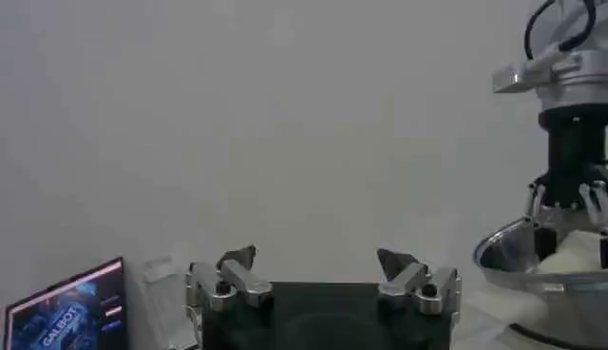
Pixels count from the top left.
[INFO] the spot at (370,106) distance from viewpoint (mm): 670
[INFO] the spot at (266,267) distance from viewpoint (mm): 708
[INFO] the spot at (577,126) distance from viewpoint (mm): 340
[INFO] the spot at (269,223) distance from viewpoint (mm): 704
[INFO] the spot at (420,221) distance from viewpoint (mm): 667
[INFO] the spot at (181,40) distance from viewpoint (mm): 705
